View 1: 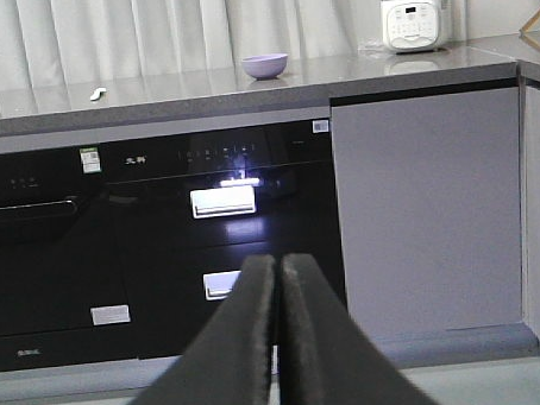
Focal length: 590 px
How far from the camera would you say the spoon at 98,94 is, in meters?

1.64 metres.

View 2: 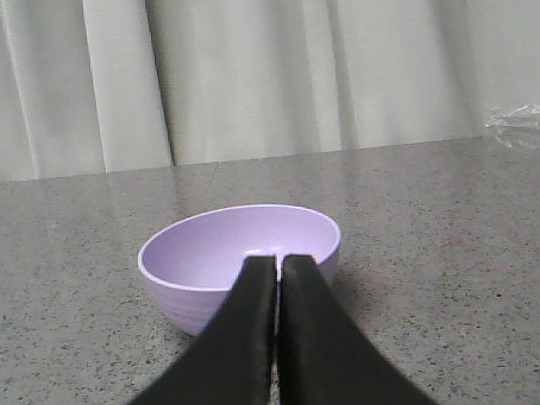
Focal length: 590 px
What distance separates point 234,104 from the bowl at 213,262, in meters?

0.41 metres.

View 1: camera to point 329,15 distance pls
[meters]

1.96 metres.

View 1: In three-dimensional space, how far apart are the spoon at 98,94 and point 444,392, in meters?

1.22 metres.

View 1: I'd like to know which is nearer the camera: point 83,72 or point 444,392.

Point 444,392.

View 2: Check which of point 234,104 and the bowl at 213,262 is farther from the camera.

Point 234,104.

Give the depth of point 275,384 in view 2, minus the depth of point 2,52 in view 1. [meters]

-1.77 metres.

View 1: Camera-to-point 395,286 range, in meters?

1.56 metres.

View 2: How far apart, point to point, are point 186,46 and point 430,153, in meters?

0.36 metres.

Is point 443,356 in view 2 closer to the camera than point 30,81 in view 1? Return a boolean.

True

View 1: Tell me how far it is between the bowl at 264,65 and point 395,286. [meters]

0.68 metres.

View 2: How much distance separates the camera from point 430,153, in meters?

0.75 metres.

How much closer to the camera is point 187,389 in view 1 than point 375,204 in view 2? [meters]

0.53 metres.

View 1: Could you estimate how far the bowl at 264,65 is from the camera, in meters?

1.55 metres.

